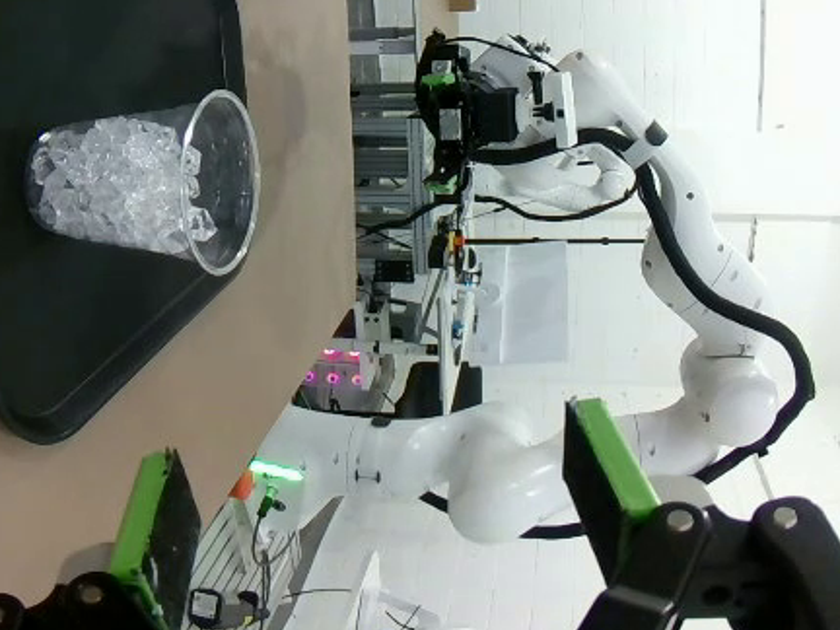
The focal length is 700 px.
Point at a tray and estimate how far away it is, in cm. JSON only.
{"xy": [45, 35], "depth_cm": 34.7}
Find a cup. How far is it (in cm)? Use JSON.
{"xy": [162, 181], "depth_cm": 31.9}
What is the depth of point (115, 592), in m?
0.094
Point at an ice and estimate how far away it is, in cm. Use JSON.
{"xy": [111, 179], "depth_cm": 32.0}
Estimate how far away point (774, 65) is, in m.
3.207
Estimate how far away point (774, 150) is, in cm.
333.6
